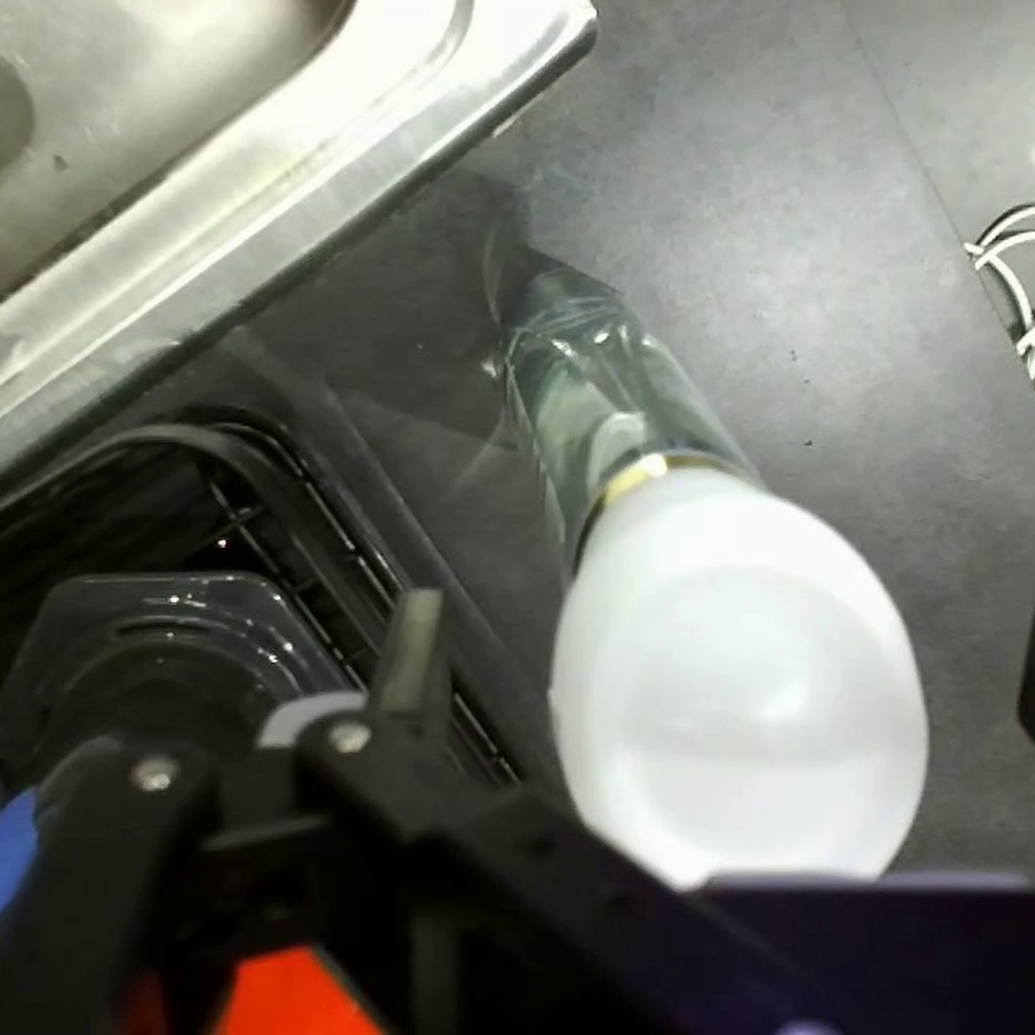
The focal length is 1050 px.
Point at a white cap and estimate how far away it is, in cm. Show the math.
Pixel: (739, 713)
Endpoints: (553, 685), (914, 665)
Span in the image = sqrt((914 - 553)^2 + (685 - 665)^2) = 362 px
Actual span ≈ 4.9 cm
Distance from the camera = focal length * actual span / span in the image = 1050 * 4.9 / 362 = 14.2 cm
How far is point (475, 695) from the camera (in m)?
0.380
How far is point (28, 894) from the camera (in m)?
0.089
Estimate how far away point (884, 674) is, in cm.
14.0
